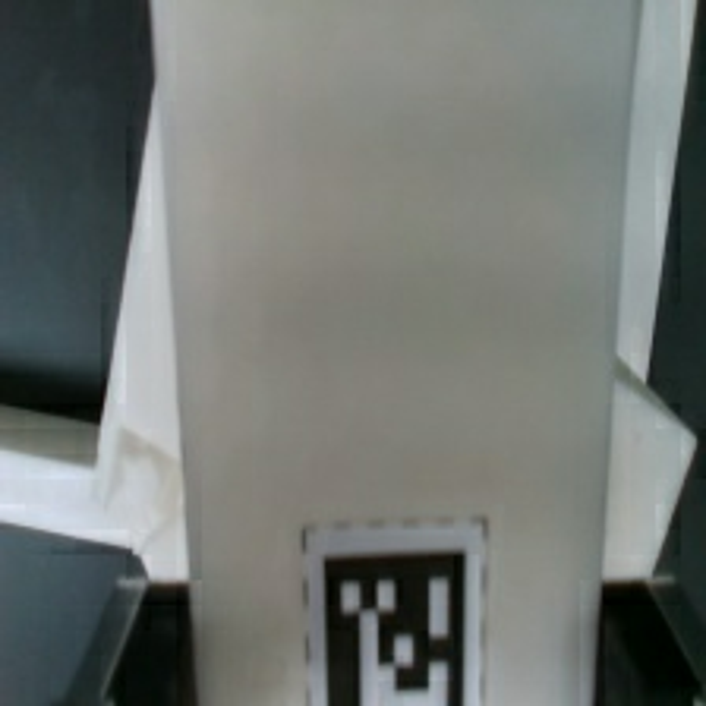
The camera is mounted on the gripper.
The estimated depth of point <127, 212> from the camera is 23.9 cm.
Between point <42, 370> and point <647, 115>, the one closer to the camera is point <647, 115>.
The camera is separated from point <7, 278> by 24.5 cm.
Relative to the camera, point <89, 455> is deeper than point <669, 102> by 4.9 cm.
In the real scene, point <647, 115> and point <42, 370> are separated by 28.3 cm, point to point.
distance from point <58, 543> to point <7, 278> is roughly 8.0 cm
